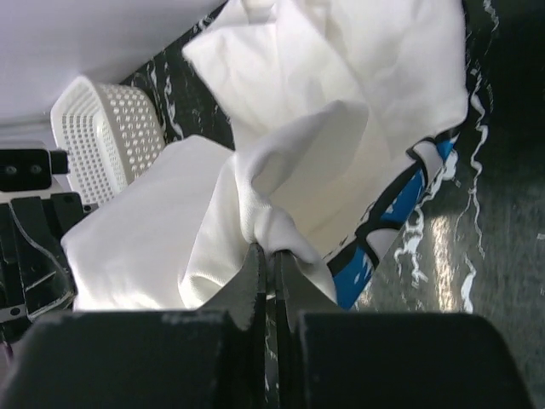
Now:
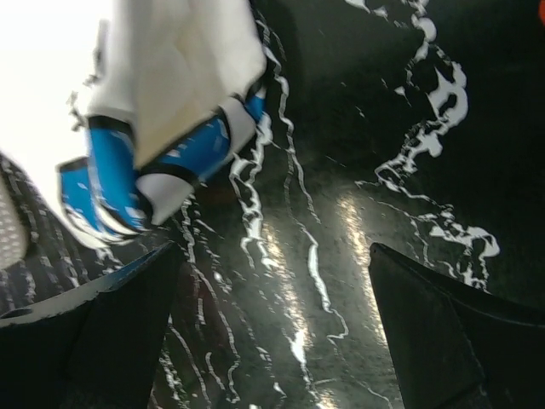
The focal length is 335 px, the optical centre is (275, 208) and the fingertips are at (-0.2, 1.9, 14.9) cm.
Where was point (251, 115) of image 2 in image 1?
[441, 155]
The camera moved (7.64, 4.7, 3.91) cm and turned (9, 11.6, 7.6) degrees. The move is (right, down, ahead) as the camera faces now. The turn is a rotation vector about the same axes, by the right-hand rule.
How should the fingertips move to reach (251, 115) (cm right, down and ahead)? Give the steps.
In image 1: (441, 155)
Lens distortion: small
Corrected for the turn = (441, 155) rotated by (-9, -11.6, -7.6) degrees = (357, 195)
Parallax in x = 357 - 251 = 106 px
Pixels from centre = 357 - 275 = 82 px
Depth = (focal length * move right - pixels from centre * move ahead) / parallax = (335 * 7.64 - 82 * 3.91) / 106 = (2559.4 - 320.62) / 106 = 2238.78 / 106 = 21.1 cm
Right of the camera = (x - centre x) * depth / focal length = (251 - 275) * 21.1 / 335 = -1.5 cm
Down from the camera = (y - centre y) * depth / focal length = (115 - 208) * 21.1 / 335 = -5.9 cm
From the fingertips = (right, down, depth) - fingertips = (-1.5, -5.9, 21.1) - (-0.2, 1.9, 14.9) = (-1.3, -7.8, 6.2) cm
If I closed now, would that point be between the fingertips? no
